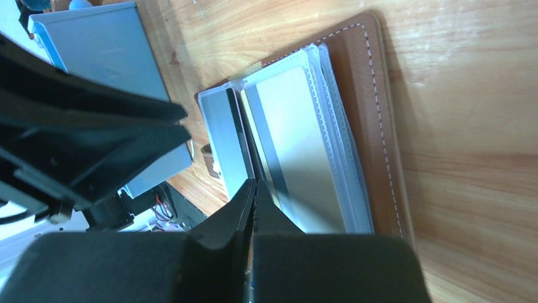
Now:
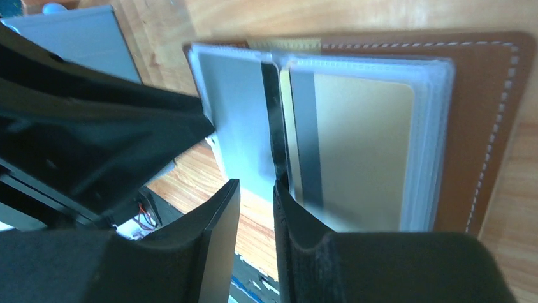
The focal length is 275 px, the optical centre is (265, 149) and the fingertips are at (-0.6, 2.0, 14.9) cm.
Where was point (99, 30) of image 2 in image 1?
[122, 26]
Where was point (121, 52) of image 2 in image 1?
[143, 49]
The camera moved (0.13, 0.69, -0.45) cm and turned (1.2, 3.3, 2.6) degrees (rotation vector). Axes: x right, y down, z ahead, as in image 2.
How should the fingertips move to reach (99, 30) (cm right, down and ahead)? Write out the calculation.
Match in image 1: (122, 26)
Lens distortion: small
With the camera's turn undone = (122, 26) rotated by (-1.2, -3.3, -2.6) degrees = (97, 36)
Parallax in y = 36 - 30 = 6 px, too small to triangulate
Estimated depth: about 22.9 cm
Right of the camera: about -14.1 cm
Down from the camera: about -10.0 cm
From the fingertips = (right, down, depth) - fingertips = (-14.1, -10.0, 22.9) - (-0.6, 2.0, 14.9) = (-13.5, -12.0, 8.0) cm
Between the fingers? no
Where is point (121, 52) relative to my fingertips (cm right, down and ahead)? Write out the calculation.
Match in image 1: (143, 49)
Lens distortion: small
With the camera's turn undone = (143, 49) rotated by (-1.2, -3.3, -2.6) degrees = (120, 59)
Parallax in y = 59 - 52 = 7 px, too small to triangulate
Estimated depth: about 24.3 cm
Right of the camera: about -12.9 cm
Down from the camera: about -8.6 cm
From the fingertips = (right, down, depth) - fingertips = (-12.9, -8.6, 24.3) - (-0.6, 2.0, 14.9) = (-12.3, -10.6, 9.4) cm
Between the fingers? no
